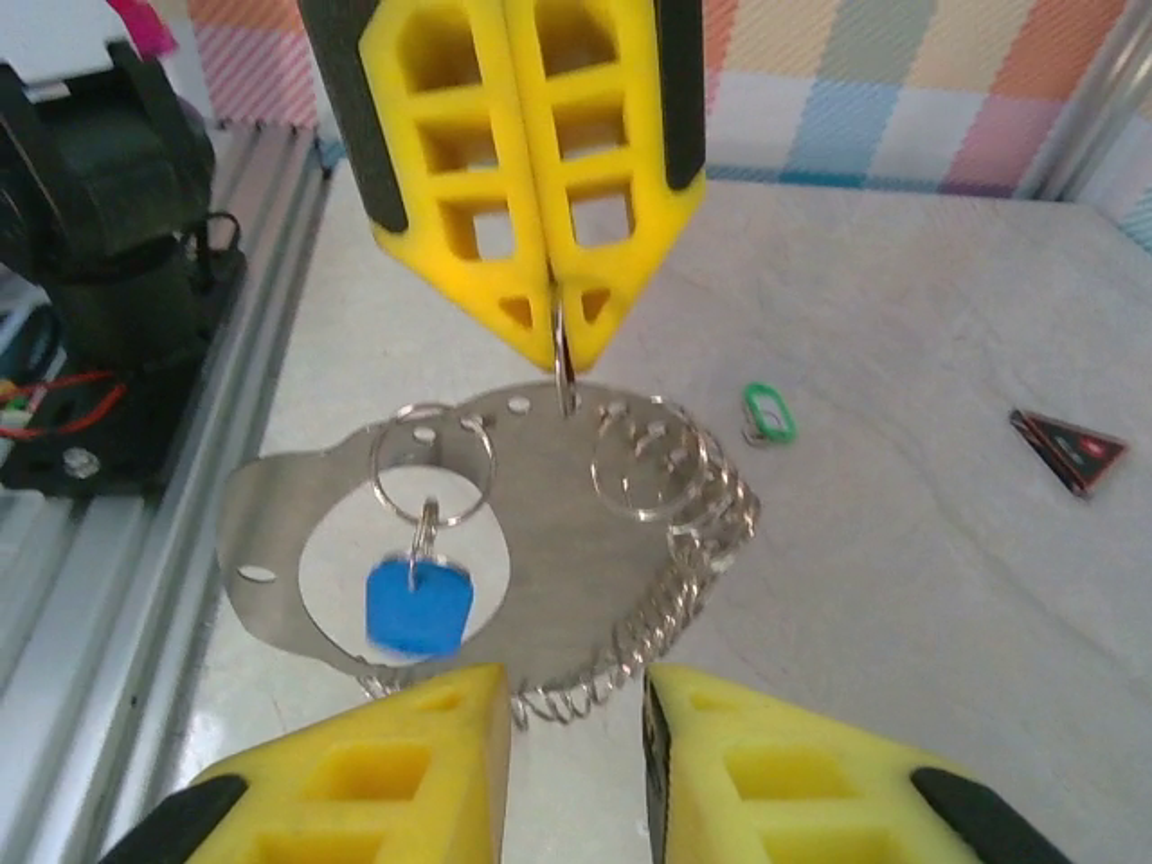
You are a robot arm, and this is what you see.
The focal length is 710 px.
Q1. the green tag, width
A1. about 2.7 cm

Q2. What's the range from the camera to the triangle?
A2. about 40.8 cm

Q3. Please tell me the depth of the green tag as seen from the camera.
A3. about 40.5 cm

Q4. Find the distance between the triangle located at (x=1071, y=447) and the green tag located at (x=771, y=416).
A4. about 17.8 cm

